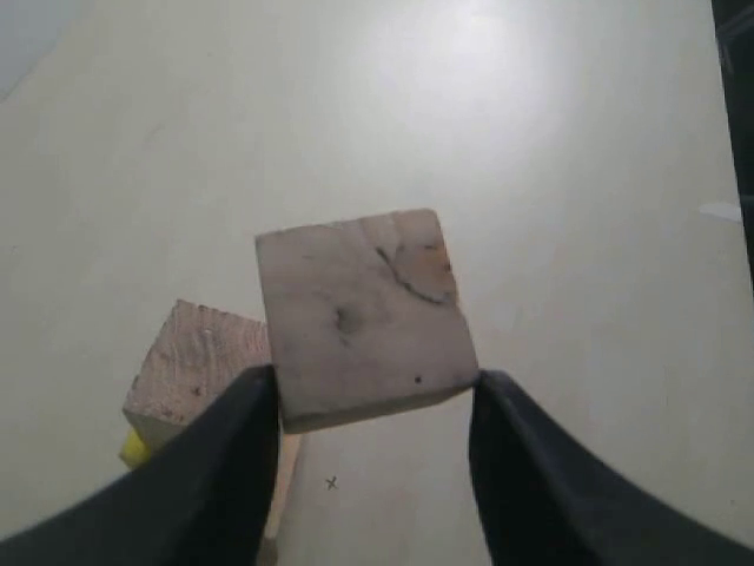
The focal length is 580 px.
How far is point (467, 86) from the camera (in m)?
0.602
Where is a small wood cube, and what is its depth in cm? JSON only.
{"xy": [370, 339], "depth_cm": 11.5}
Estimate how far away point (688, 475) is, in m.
0.418
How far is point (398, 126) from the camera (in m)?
0.562
